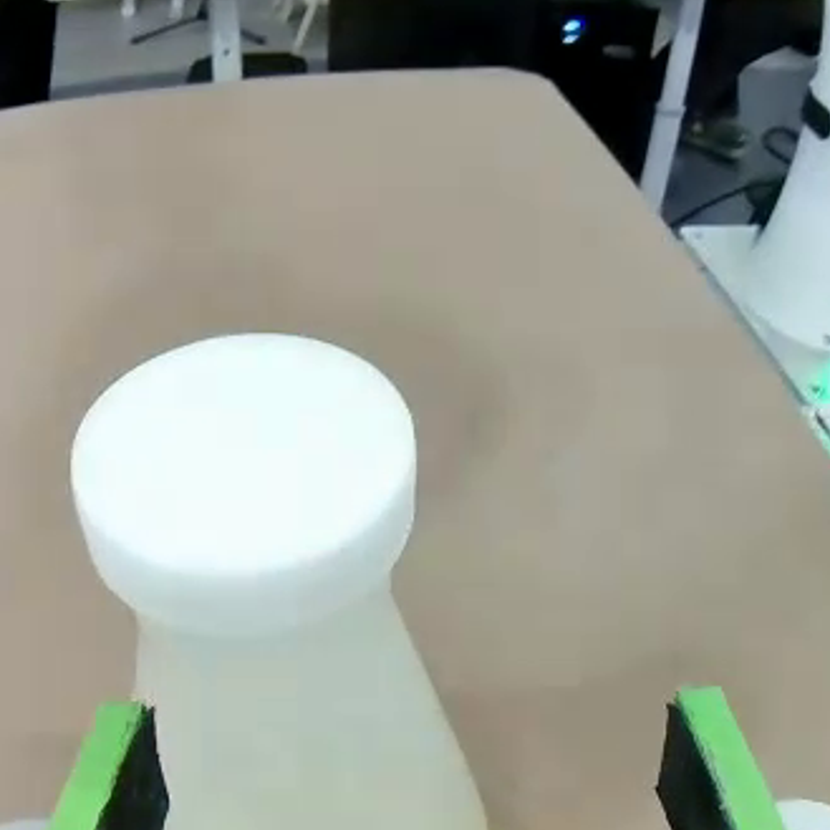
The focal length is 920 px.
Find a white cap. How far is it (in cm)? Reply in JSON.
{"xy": [243, 467], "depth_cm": 12.4}
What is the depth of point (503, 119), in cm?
62.1
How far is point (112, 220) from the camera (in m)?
0.507
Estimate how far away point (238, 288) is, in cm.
45.8
